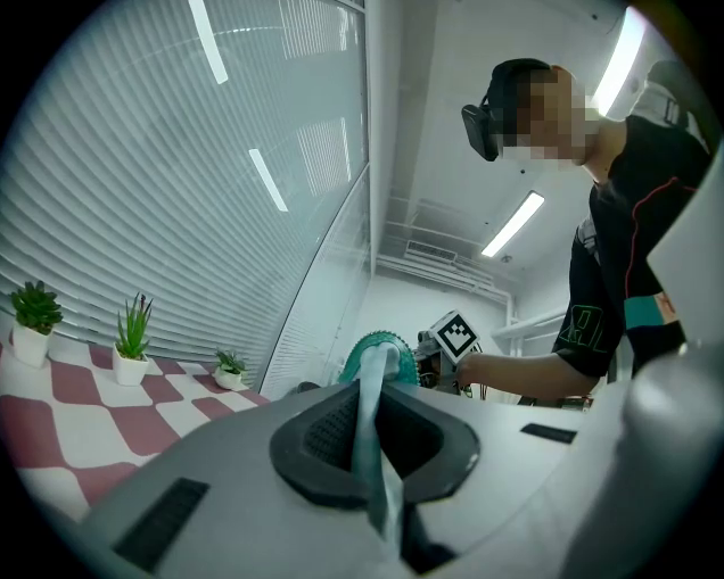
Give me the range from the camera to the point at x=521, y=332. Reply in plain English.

I'd say 2.26 m.

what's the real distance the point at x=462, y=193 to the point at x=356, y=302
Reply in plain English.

~2.20 m

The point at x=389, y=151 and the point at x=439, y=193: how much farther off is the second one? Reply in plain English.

0.54 m more distance.

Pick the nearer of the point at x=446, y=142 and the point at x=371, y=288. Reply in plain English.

The point at x=446, y=142 is nearer.

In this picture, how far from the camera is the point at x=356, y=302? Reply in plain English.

I'd estimate 2.44 m.

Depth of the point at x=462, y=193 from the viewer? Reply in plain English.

2.07 m from the camera.

